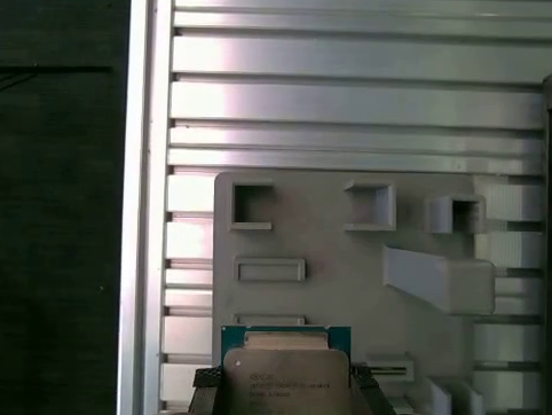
Operator: Tell me how far into the scene the grey holder plate seen at <352, 272> sits, measured from the camera.
Robot: The distance between the camera and the grey holder plate seen at <352, 272> comes out to 38.0cm.
Operator: Tell me how far into the scene the spot at pixel <75, 165> sits, measured from the camera.
Robot: The distance between the camera and the spot at pixel <75, 165> comes out to 122.0cm.
Operator: Tell me how far into the scene the slatted metal table seen at <352, 67> sits, measured from the camera.
Robot: The distance between the camera and the slatted metal table seen at <352, 67> comes out to 39.3cm.
Operator: Tell me how far into the scene the spot at pixel <200, 104> sits, measured from the camera.
Robot: The distance between the camera and the spot at pixel <200, 104> comes out to 38.7cm.
